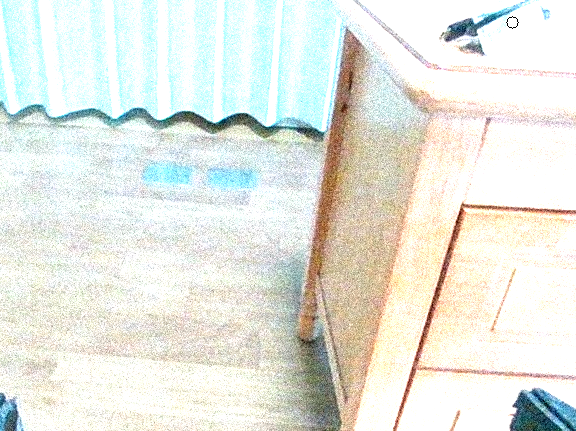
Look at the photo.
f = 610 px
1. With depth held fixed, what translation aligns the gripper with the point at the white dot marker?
Right by 187 mm; up by 27 mm
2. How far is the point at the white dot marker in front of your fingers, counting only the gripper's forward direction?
338 mm
